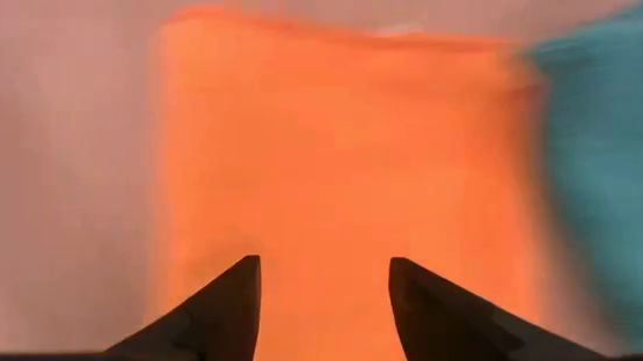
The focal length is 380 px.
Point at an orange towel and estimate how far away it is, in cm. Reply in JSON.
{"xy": [345, 152], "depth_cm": 16.5}
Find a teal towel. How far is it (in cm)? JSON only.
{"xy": [603, 65], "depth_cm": 16.9}
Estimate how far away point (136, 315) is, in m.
0.15
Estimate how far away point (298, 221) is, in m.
0.16
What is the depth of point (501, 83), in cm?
17.7
